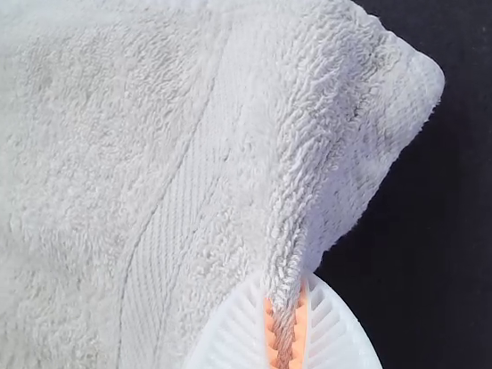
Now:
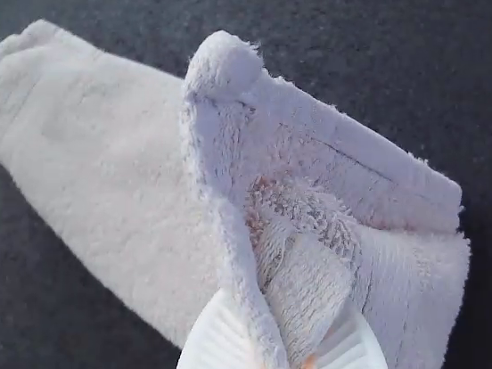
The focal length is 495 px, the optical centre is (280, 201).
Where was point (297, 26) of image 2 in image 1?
out of view
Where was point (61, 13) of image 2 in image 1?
out of view
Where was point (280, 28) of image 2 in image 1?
out of view
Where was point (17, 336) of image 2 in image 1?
out of view
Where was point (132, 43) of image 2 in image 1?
out of view
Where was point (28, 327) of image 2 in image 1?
out of view
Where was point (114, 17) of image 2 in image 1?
out of view
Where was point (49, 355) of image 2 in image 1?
out of view
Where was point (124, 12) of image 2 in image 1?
out of view
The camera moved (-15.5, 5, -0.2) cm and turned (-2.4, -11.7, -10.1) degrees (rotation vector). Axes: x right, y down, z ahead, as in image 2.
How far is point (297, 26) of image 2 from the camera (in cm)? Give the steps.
Match in image 1: out of view, so can't triangulate
Estimated depth ≈ 23.6 cm
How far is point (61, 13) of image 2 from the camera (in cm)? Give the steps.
Match in image 1: out of view, so can't triangulate
Estimated depth ≈ 31.4 cm
